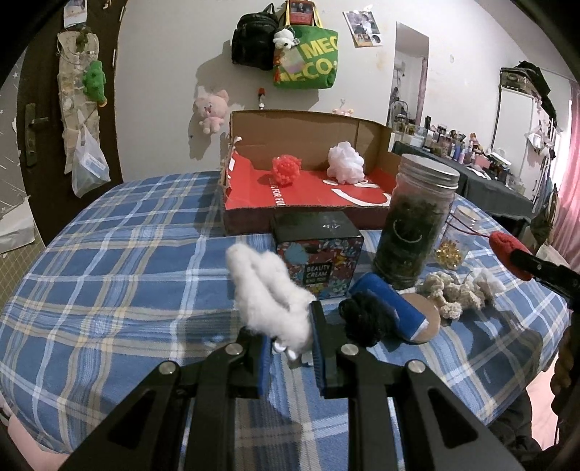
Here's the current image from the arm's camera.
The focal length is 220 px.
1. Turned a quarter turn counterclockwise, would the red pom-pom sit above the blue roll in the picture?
No
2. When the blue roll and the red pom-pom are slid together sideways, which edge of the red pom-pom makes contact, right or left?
Right
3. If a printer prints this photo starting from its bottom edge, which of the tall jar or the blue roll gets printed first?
The blue roll
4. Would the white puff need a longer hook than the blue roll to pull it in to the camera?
Yes
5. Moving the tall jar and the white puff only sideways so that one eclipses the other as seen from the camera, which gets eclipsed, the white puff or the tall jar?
The white puff
